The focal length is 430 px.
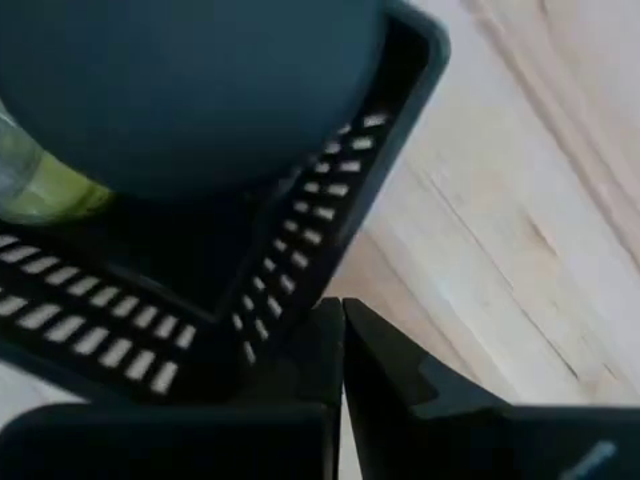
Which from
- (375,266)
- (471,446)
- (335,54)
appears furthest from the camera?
(375,266)

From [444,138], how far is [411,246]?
41 millimetres

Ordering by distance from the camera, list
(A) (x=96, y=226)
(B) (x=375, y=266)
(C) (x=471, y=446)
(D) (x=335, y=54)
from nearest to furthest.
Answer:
(C) (x=471, y=446) → (D) (x=335, y=54) → (A) (x=96, y=226) → (B) (x=375, y=266)

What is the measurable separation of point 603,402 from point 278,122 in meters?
0.181

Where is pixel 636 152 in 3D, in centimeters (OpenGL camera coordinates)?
(12.0, 3.3, -17.0)

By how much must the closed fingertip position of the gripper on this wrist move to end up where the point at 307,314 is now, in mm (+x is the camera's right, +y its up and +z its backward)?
(-8, 3, 15)

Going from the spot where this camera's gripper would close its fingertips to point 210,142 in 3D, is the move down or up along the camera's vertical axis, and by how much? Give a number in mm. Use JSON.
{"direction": "up", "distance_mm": 33}

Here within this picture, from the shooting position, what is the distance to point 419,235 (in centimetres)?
15.9

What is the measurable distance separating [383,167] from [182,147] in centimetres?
4.8

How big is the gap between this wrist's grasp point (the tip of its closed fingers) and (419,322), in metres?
0.062

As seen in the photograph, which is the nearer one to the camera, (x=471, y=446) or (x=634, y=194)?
(x=471, y=446)

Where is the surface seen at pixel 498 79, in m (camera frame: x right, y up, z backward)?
(0.064, 0.058, -0.160)

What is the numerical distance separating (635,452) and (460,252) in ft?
0.420

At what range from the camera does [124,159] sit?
6.0 cm

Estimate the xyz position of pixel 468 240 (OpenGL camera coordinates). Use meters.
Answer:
(0.055, 0.000, -0.162)

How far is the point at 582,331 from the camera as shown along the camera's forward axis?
171mm

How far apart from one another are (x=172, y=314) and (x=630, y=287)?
17.1 cm

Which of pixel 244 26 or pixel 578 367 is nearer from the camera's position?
pixel 244 26

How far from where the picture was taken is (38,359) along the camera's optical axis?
0.086m

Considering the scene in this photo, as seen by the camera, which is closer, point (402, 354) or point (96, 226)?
point (402, 354)

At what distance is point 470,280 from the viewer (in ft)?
0.536

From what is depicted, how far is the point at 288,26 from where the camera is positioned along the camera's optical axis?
0.202 feet

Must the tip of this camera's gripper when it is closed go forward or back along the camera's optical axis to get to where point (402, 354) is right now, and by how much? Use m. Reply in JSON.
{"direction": "back", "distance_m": 0.034}

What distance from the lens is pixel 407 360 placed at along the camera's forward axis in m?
0.072

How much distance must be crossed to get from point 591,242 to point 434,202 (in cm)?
6.5

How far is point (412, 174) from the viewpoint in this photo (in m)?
0.157

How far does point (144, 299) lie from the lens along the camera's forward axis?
5.27 inches
